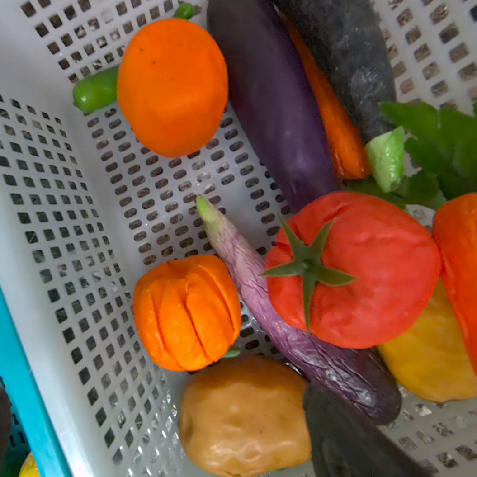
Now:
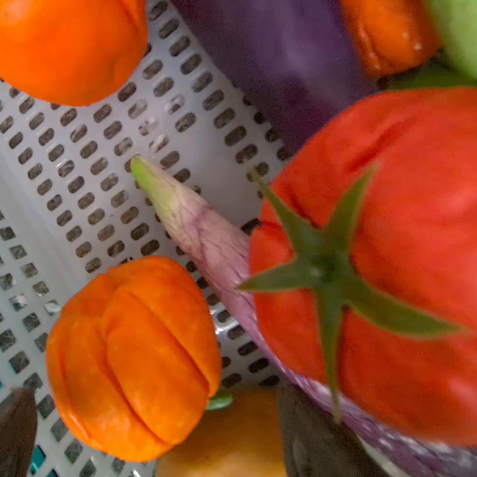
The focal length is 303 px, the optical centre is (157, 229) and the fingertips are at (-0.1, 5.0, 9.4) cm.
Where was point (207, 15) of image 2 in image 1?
[258, 129]
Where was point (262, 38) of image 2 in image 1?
[286, 149]
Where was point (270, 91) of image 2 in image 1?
[286, 175]
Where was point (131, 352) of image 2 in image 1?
[200, 300]
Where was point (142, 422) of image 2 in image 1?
[200, 340]
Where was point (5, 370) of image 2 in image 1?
[90, 318]
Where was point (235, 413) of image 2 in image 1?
[239, 362]
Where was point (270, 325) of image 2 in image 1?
[276, 295]
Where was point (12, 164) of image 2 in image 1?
[105, 182]
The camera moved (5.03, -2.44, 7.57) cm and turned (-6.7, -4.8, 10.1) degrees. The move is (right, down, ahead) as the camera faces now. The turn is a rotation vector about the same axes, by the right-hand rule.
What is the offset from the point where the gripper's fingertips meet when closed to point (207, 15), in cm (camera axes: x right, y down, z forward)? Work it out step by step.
Same point in image 1: (258, 129)
Lens distortion: small
Without the rotation = (258, 129) rotated by (6.7, 4.8, -10.1) degrees = (269, 64)
Disparity in x = 269 - 207 = 62 px
Pixels from centre = 269 - 157 = 112 px
Depth = (focal length × move right - pixels from centre × move ahead) / disparity = (303 × 5.03 - 112 × 7.57) / 62 = (1524.09 - 847.84) / 62 = 676.25 / 62 = 10.9 cm
Right of the camera ≈ 1.8 cm
Down from the camera ≈ -7.3 cm
From the fingertips = (right, down, depth) - fingertips = (1.8, -7.3, 10.9) - (-0.1, 5.0, 9.4) = (1.9, -12.3, 1.5) cm
Between the fingers? no
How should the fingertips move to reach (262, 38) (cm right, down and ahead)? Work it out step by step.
Same point in image 1: (286, 149)
Lens distortion: small
Without the rotation = (286, 149) rotated by (6.7, 4.8, -10.1) degrees = (303, 80)
Disparity in y = 80 - 38 = 42 px
Pixels from centre = 80 - 229 = -149 px
Depth = (focal length × move down - pixels from centre × move ahead) / disparity = (303 × (-2.44) - (-149) × 7.57) / 42 = (-739.32 - (-1127.93)) / 42 = 388.61 / 42 = 9.3 cm
Right of the camera ≈ 3.2 cm
Down from the camera ≈ -5.5 cm
From the fingertips = (right, down, depth) - fingertips = (3.2, -5.5, 9.3) - (-0.1, 5.0, 9.4) = (3.3, -10.5, -0.1) cm
Between the fingers? no
